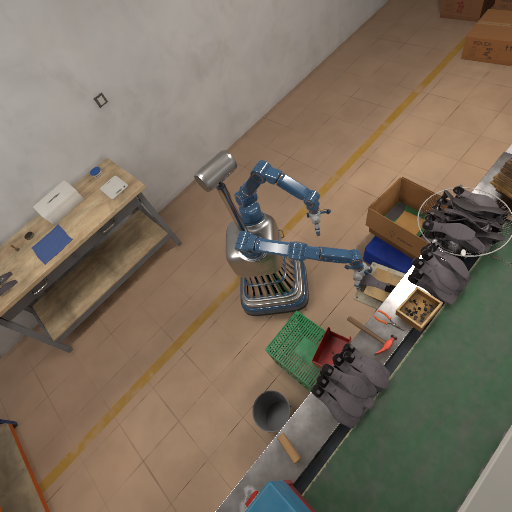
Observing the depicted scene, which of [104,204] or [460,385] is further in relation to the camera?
[104,204]

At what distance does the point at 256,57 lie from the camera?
3.649 meters

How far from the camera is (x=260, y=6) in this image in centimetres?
338.2

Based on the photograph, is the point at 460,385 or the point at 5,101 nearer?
the point at 460,385

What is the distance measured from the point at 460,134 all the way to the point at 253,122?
2.143 m

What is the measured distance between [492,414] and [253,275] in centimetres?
144.3

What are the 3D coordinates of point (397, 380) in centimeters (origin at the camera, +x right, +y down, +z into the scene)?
(67.5, 59.4, 166.7)

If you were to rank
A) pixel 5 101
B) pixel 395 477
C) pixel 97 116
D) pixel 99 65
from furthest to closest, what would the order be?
pixel 97 116
pixel 99 65
pixel 5 101
pixel 395 477

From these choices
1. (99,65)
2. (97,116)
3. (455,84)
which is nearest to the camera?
(99,65)

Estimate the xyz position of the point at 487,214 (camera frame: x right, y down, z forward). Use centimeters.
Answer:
(124.4, -22.3, 187.8)

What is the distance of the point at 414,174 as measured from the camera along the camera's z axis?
3.132 m

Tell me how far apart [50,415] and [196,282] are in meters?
1.590

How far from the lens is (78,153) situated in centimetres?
287.3

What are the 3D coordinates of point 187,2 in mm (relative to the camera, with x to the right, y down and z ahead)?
(-565, -2092, 2884)

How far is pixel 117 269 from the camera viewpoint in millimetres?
3157

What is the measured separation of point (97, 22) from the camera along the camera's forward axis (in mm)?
2514

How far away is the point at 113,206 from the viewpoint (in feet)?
8.798

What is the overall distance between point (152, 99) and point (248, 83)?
3.806ft

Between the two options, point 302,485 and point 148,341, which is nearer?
point 302,485

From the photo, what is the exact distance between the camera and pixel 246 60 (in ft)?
11.744

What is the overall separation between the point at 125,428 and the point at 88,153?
2.220 metres

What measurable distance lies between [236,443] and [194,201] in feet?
7.663

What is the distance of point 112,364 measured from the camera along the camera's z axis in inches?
116.10
